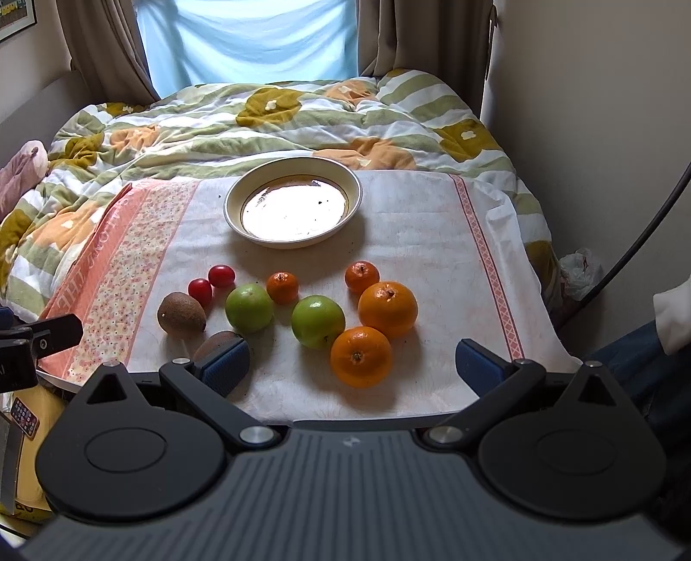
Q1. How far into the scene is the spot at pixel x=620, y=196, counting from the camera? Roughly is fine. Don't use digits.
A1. five hundred ninety millimetres

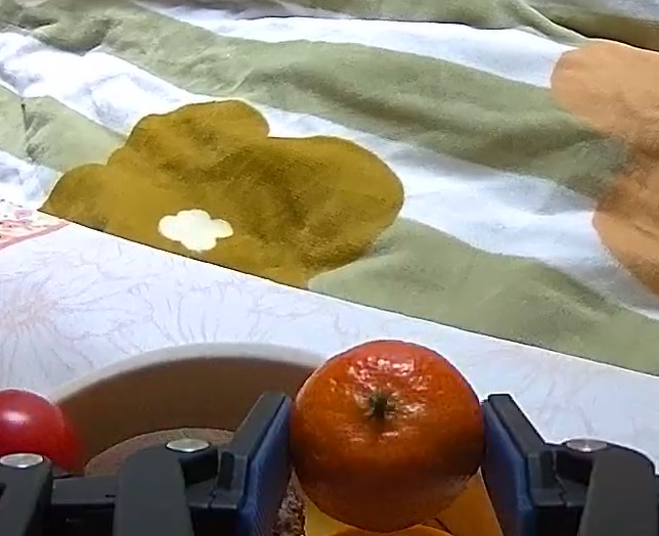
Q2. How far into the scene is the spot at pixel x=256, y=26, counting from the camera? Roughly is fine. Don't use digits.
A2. six hundred thirty-eight millimetres

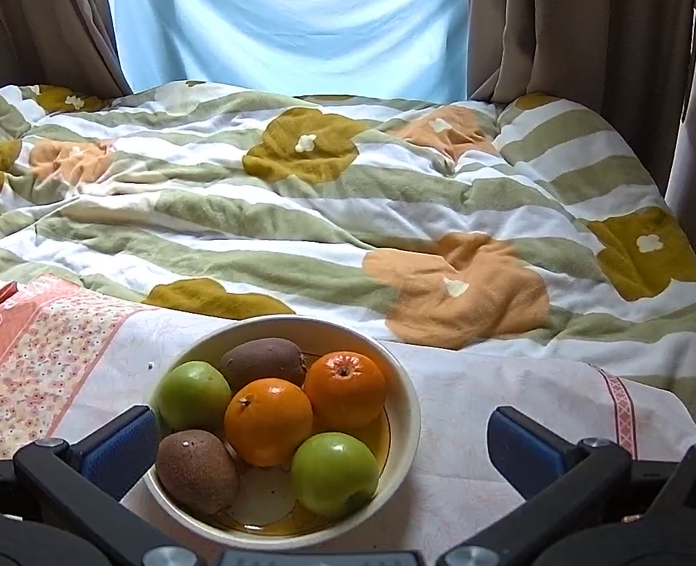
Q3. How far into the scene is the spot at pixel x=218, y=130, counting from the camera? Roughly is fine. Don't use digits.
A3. one thousand one hundred twenty-four millimetres

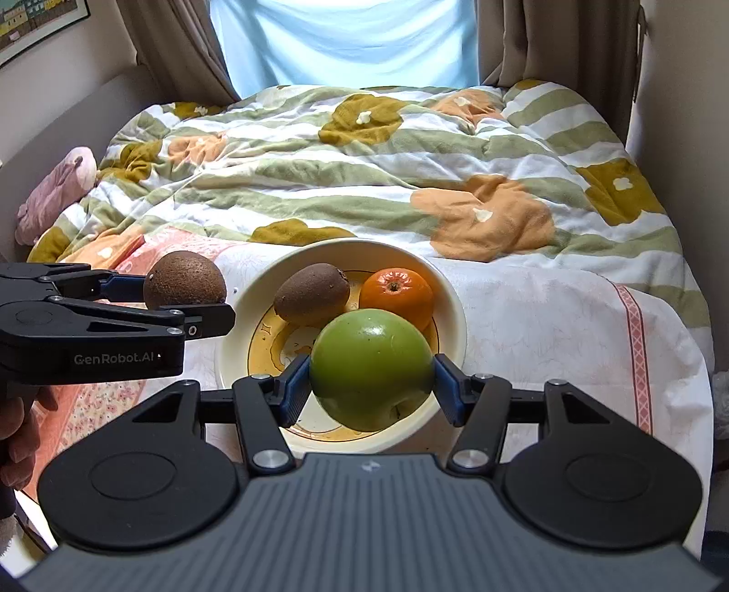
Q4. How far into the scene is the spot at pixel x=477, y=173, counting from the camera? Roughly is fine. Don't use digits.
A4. six hundred seventy-two millimetres

